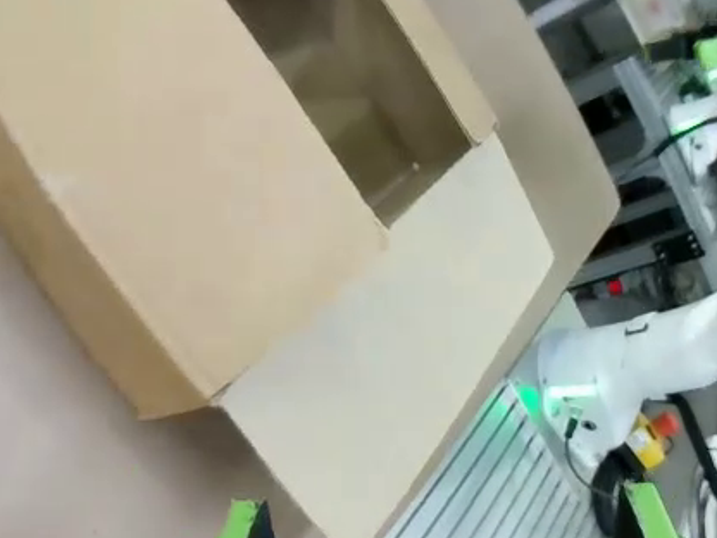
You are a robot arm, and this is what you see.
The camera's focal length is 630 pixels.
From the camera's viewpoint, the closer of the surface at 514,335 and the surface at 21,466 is the surface at 21,466.
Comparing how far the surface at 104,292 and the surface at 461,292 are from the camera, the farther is the surface at 461,292.
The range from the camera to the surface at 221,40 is 29.8 cm.
